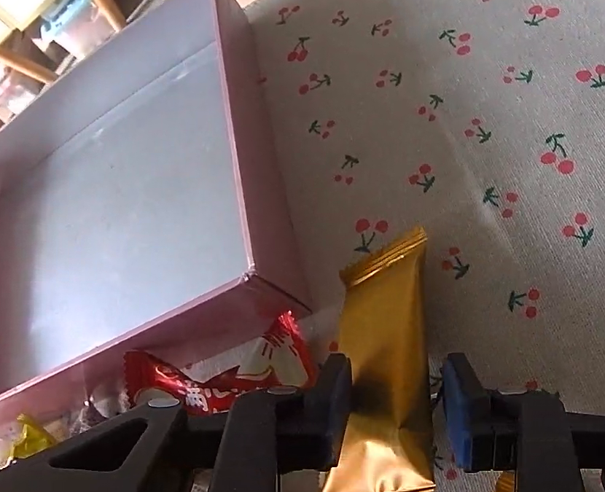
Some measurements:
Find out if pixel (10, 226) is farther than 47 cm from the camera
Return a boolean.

False

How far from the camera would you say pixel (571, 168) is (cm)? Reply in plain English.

In this image, the depth of pixel (571, 168) is roughly 18.5 cm.

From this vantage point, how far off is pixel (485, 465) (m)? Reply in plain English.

In camera coordinates, pixel (485, 465) has a depth of 0.090 m.

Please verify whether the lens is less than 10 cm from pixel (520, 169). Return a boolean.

False

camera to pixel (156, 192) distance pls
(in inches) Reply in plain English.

From the lens, pixel (156, 192) is about 11.4 in away.

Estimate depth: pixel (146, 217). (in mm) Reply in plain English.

Pixel (146, 217) lies at roughly 287 mm from the camera.

